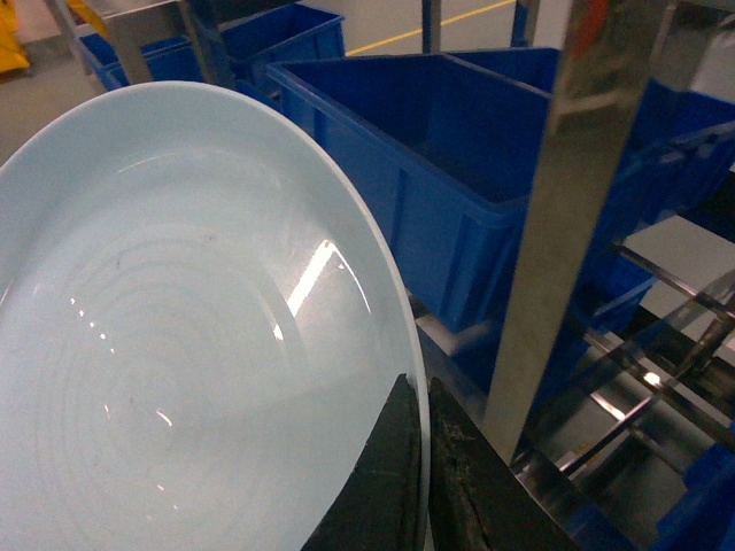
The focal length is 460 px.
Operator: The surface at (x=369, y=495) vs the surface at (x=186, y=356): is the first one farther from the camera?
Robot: No.
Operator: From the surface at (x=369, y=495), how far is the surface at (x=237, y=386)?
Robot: 6.6cm.
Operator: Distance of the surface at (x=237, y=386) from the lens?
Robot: 12.1cm.
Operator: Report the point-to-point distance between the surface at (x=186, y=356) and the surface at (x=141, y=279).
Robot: 3.0cm.
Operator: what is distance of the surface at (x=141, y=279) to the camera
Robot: 13.8cm.
